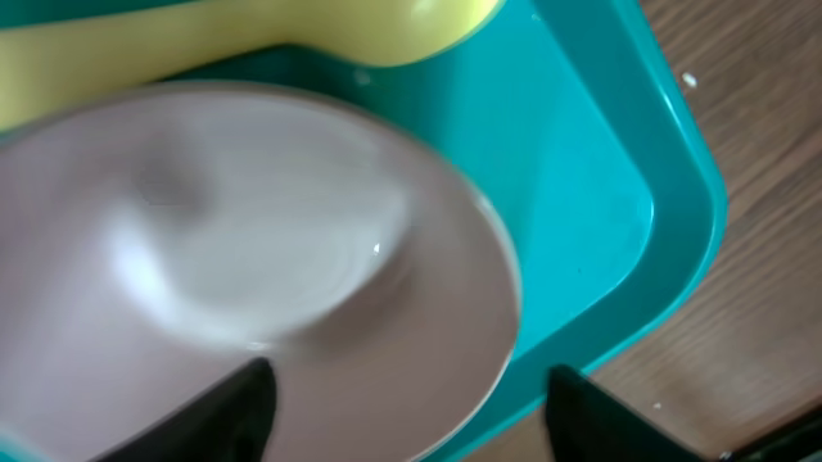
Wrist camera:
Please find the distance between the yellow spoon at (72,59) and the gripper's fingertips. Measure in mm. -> 103
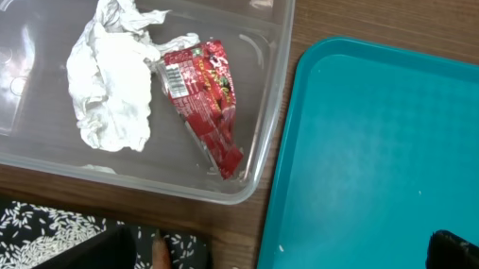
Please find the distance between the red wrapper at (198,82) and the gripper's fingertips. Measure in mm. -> 237
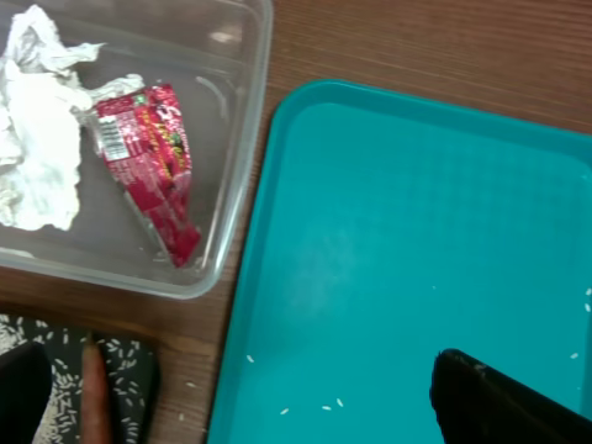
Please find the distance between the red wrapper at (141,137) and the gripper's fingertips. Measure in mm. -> 236
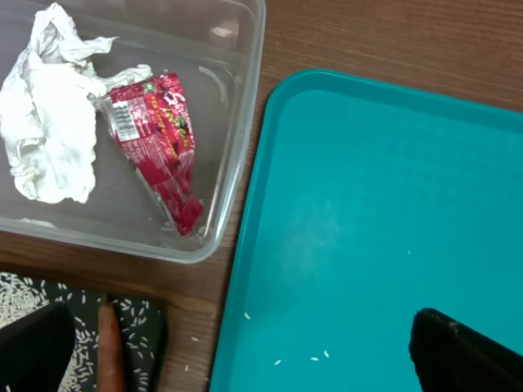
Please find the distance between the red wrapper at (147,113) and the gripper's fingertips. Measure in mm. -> 239
